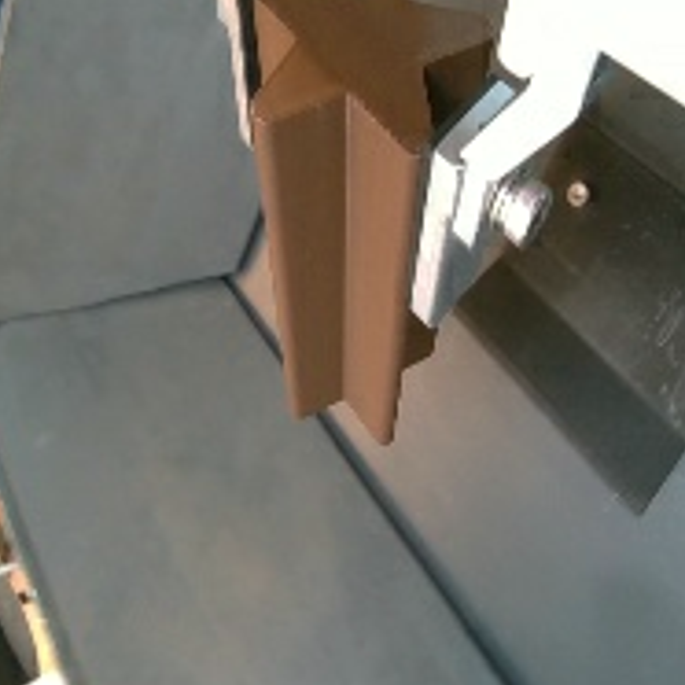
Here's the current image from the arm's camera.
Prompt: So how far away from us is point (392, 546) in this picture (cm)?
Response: About 37.9 centimetres

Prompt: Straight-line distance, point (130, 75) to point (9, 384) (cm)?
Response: About 20.9 centimetres

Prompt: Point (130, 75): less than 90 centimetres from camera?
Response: Yes

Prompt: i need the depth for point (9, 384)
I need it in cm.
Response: About 44.8 centimetres

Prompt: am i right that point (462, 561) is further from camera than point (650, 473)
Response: Yes

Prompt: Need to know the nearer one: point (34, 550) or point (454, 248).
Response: Point (454, 248)

